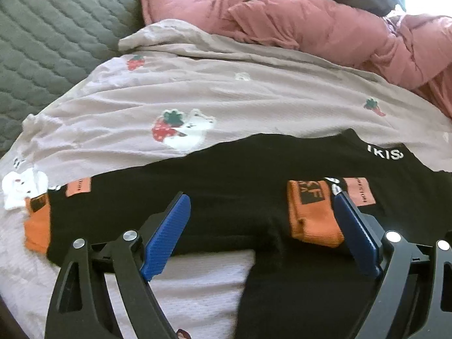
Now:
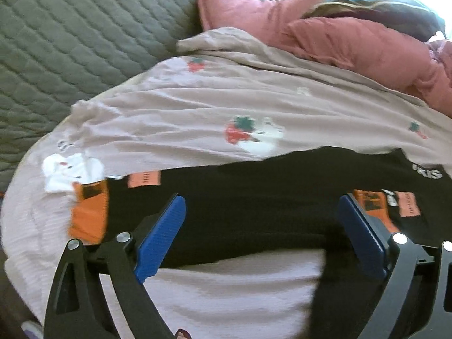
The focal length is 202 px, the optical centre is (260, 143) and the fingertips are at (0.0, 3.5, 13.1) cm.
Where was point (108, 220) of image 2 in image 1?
[51, 230]
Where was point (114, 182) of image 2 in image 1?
[54, 193]
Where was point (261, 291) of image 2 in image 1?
[180, 297]
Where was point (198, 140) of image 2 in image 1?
[127, 141]
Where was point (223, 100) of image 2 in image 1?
[155, 96]
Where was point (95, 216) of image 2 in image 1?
[42, 228]
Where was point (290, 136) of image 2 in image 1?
[220, 127]
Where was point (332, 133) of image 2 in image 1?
[270, 118]
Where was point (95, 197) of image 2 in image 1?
[40, 209]
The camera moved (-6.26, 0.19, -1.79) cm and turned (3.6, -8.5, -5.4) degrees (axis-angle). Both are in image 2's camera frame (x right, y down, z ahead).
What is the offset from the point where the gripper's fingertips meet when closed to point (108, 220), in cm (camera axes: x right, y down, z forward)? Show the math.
Match in image 1: (51, 230)
Lens distortion: too large to triangulate
Depth ~ 16.3 cm
Right of the camera ~ -16.8 cm
Down from the camera ~ 8.5 cm
Offset = (right, down, depth) - fingertips = (-16.8, 8.5, 16.3) - (0.0, 3.5, 13.1) = (-16.8, 5.0, 3.2) cm
Between the fingers? no
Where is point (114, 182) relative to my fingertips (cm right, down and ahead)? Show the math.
Match in image 1: (54, 193)
Lens distortion: too large to triangulate
Depth ~ 19.9 cm
Right of the camera ~ -18.0 cm
Down from the camera ~ 4.9 cm
Offset = (right, down, depth) - fingertips = (-18.0, 4.9, 19.9) - (0.0, 3.5, 13.1) = (-18.0, 1.4, 6.8) cm
Between the fingers? no
